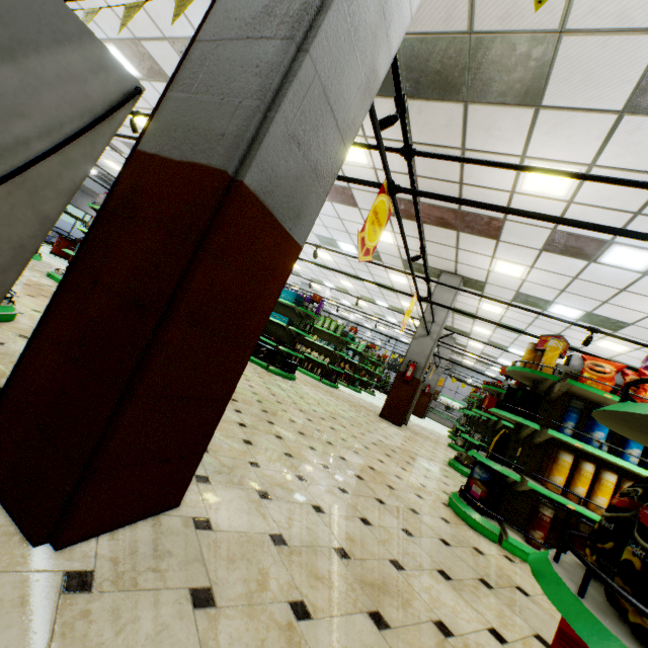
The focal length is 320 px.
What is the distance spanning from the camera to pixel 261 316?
1.75 meters

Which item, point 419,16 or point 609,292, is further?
point 609,292

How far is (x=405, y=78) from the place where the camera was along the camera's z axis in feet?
14.8

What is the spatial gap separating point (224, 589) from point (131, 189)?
1780 mm

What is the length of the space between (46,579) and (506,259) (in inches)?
357

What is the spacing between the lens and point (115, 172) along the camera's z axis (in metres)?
16.8

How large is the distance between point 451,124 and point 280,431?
506 cm

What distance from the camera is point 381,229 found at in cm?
360

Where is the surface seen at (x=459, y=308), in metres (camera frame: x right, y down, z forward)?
(5.49, -0.64, 13.16)

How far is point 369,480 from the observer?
3584 millimetres

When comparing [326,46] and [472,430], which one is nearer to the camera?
[326,46]

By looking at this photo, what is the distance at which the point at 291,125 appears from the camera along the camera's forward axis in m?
1.43

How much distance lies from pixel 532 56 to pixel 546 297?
22.6ft

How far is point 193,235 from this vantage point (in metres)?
1.26

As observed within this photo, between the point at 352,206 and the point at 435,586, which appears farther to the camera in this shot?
the point at 352,206

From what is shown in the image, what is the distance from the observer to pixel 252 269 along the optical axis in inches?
61.1

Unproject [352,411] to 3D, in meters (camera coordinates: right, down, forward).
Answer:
(0.75, 2.28, 8.44)

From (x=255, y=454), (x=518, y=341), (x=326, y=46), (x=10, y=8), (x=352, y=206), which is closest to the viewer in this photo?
(x=10, y=8)

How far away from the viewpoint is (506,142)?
4.78 metres

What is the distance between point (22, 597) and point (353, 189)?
8.29 m

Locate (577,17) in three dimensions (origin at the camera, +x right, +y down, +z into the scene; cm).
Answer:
(244, -295, 312)

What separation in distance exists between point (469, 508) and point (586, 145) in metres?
4.88

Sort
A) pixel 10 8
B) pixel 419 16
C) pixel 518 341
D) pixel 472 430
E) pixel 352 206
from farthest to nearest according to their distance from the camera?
pixel 518 341, pixel 352 206, pixel 472 430, pixel 419 16, pixel 10 8
